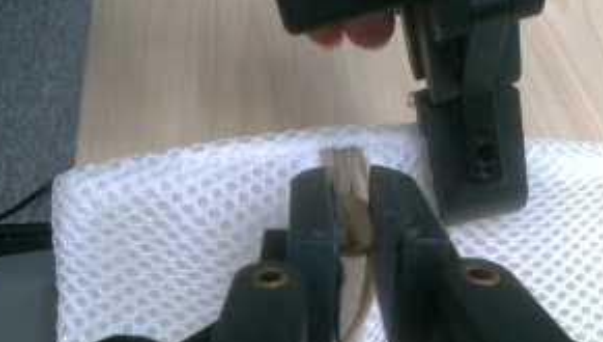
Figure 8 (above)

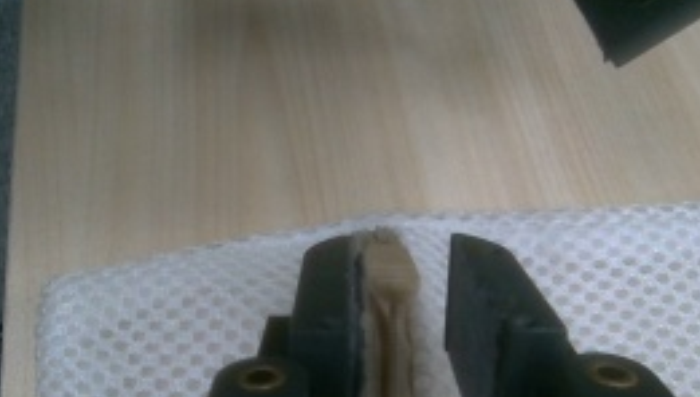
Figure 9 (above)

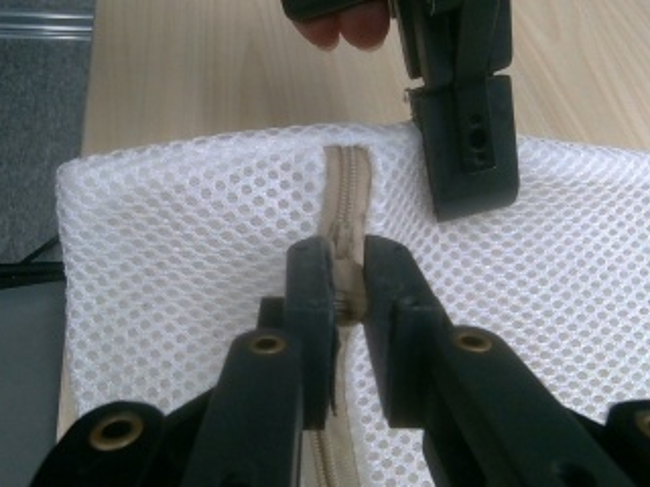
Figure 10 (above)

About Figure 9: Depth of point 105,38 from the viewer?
0.174 meters.

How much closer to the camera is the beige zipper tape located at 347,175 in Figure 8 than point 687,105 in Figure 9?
0.063 meters.

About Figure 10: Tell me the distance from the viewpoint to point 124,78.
0.175 meters.

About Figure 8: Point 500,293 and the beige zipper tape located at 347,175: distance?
0.047 meters.

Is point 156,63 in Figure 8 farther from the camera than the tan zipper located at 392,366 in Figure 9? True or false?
True.

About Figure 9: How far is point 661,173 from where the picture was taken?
0.157 meters.

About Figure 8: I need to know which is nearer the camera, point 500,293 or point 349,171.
Point 500,293.

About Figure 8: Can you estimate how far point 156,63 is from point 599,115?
0.200 meters.

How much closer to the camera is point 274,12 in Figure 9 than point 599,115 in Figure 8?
0.028 meters.

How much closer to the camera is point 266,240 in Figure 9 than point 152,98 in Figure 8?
0.033 meters.

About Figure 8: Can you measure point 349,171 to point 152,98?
0.101 meters.

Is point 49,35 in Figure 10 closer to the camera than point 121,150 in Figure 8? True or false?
False.

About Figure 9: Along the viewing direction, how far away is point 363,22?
0.178 meters.

